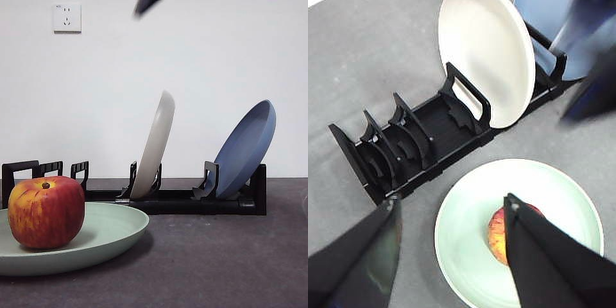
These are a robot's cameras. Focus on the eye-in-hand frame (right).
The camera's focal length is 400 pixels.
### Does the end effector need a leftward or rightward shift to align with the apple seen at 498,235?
right

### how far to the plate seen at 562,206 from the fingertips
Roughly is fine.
16 inches

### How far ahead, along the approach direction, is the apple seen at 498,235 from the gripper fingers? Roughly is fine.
11 inches

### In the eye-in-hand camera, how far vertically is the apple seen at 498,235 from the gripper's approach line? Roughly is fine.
down: 8 inches

